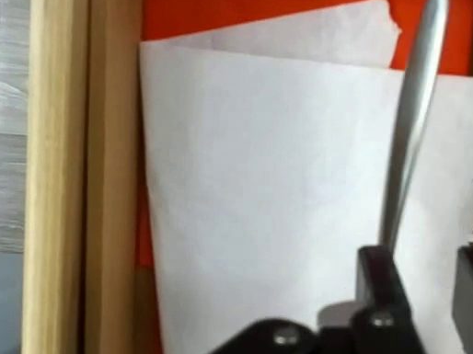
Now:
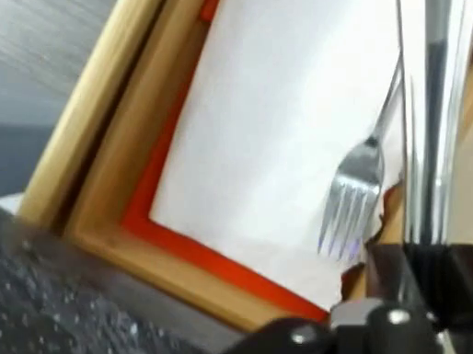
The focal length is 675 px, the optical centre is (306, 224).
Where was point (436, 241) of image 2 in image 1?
moved
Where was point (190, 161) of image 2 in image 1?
out of view
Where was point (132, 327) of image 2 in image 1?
out of view
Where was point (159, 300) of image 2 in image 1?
out of view
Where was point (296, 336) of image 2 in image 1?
on the gripper
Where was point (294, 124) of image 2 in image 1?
hidden
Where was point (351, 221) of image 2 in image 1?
out of view
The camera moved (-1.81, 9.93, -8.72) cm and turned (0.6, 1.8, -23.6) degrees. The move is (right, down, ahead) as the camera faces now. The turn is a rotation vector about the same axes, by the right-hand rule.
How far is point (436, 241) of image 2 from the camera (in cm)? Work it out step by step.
Same point in image 1: it moved, so can't triangulate
Depth ≈ 17.3 cm
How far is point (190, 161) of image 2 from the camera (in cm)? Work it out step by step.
Same point in image 1: out of view, so can't triangulate
Depth ≈ 36.8 cm
